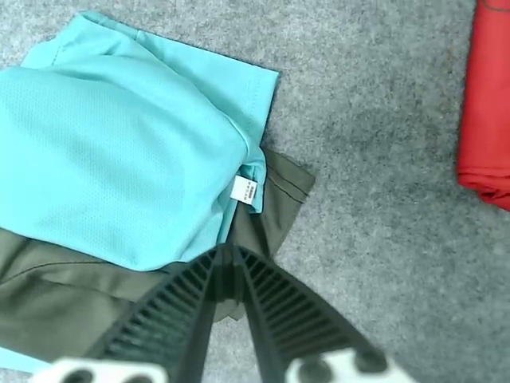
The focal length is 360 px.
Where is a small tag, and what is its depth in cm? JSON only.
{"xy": [245, 190], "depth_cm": 19.8}
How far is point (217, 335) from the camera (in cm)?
22.4
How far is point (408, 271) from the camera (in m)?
0.21
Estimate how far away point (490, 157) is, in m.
0.20
